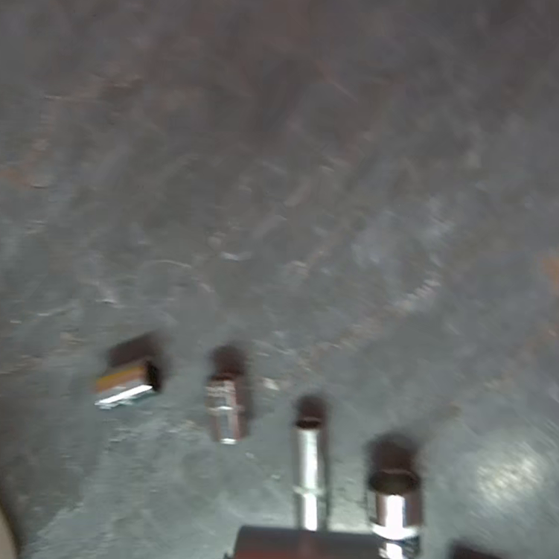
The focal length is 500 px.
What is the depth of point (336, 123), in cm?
20.5
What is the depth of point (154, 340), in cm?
22.6
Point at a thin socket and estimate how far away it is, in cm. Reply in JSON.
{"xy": [223, 385], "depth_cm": 20.9}
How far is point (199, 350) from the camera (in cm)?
22.4
